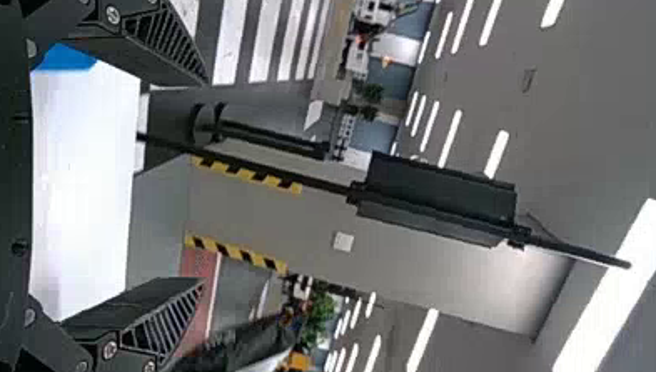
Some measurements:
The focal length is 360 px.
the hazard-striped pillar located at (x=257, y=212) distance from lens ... 248 centimeters
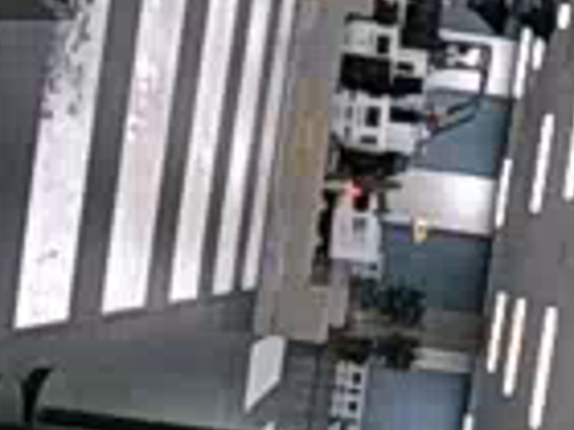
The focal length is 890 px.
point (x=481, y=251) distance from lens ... 1140 centimeters
